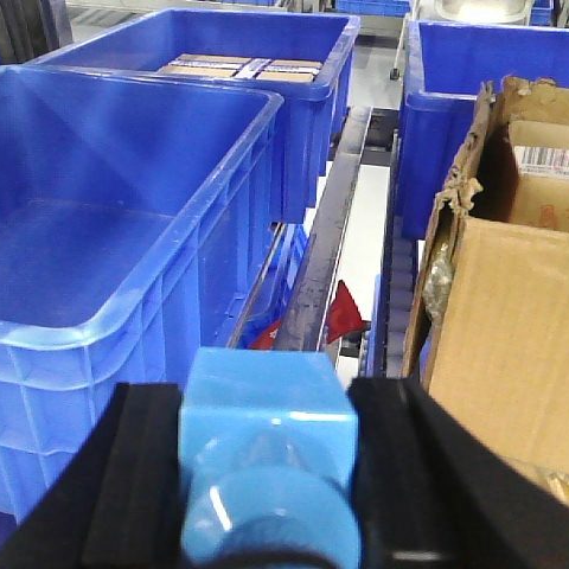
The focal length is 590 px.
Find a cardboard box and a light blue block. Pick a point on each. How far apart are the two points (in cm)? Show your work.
Cardboard box: pixel (547, 298), depth ≈ 29.5 cm
Light blue block: pixel (269, 456), depth ≈ 9.1 cm
Difference in the image plane ≈ 14.1 cm
Depth difference = 29.5 - 9.1 = 20.4 cm
Distance = √(difference in the image plane² + depth difference²) = √(14.1² + 20.4²) = 24.8 cm
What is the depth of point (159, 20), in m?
1.02
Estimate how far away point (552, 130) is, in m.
0.51
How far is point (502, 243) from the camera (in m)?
0.29
